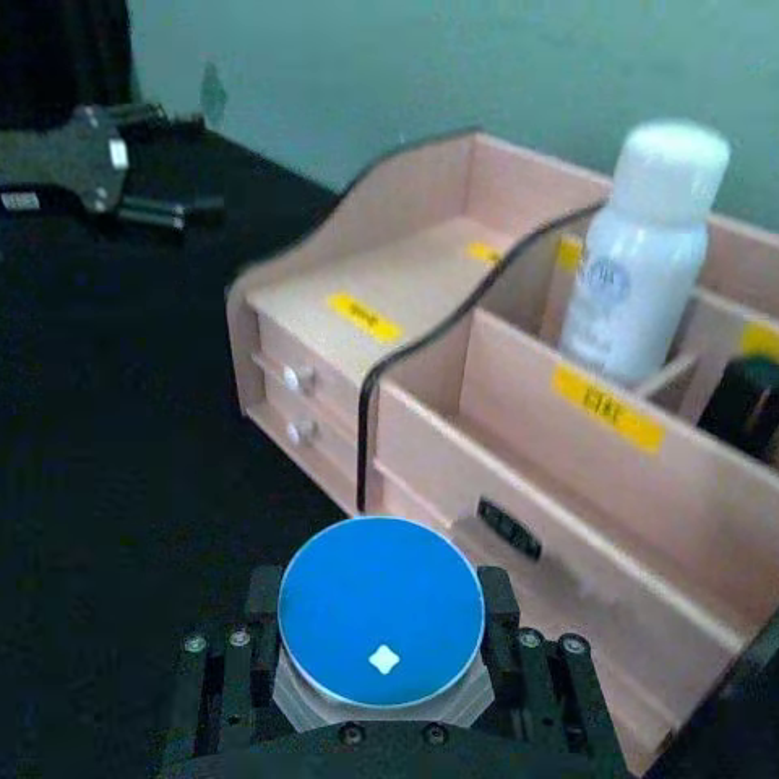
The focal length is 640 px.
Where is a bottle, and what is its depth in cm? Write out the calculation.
Pixel: (648, 239)
Opposite edges: (597, 371), (694, 123)
Size in the image = sqrt((694 - 597)^2 + (371 - 123)^2) = 266 px
True size ≈ 9.7 cm
Depth = focal length * true size / size in the image = 640 * 9.7 / 266 = 23.3 cm
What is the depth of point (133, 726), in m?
0.252
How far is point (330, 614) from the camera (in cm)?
14.4
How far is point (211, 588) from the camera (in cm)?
30.0
